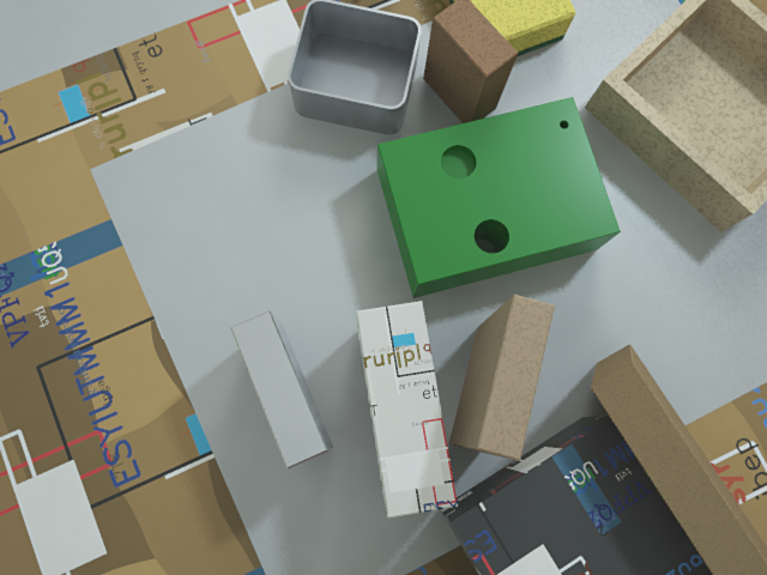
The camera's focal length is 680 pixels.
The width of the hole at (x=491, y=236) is 20 mm.
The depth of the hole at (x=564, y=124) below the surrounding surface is 8 mm.
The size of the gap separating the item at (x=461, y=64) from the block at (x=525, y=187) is 11 mm.
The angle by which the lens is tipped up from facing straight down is 12 deg.
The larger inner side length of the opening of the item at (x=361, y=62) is 69 mm.
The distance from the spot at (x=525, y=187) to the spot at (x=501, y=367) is 131 mm.
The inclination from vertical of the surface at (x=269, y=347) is 90 deg.
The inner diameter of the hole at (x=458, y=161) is 21 mm.
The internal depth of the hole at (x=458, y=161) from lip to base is 7 mm.
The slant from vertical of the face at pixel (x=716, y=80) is 90 deg.
